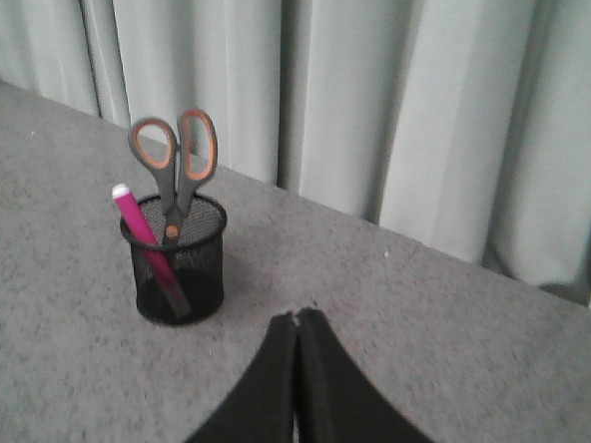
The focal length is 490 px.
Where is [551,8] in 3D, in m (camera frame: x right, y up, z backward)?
(0.230, 0.192, -0.440)

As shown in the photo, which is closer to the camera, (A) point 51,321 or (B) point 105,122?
(A) point 51,321

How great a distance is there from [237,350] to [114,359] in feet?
0.336

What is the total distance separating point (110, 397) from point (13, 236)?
253 millimetres

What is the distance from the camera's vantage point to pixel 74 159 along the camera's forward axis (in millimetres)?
692

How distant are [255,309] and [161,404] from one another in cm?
12.6

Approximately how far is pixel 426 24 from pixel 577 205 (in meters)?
0.236

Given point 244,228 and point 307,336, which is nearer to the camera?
point 307,336

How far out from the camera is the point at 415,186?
0.561m

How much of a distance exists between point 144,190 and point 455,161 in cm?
38.8

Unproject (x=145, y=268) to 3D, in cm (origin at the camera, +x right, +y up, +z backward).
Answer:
(-13.1, -4.1, -42.8)

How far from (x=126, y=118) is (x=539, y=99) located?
604mm

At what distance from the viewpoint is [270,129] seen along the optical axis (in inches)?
24.53

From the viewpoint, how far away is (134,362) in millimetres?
416

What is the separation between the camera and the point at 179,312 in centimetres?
44.7

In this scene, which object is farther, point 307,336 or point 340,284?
point 340,284

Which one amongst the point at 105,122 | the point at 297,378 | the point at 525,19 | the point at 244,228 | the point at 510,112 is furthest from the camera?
the point at 105,122

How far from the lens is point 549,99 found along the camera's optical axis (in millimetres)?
470

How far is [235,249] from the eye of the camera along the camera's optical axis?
55.3cm

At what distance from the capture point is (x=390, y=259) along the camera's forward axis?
55.9 centimetres

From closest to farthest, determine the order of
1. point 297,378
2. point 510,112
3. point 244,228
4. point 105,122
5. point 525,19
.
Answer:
point 297,378, point 525,19, point 510,112, point 244,228, point 105,122

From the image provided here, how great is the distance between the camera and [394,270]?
0.543 metres

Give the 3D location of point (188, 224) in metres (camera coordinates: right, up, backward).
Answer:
(-0.098, -0.003, -0.446)
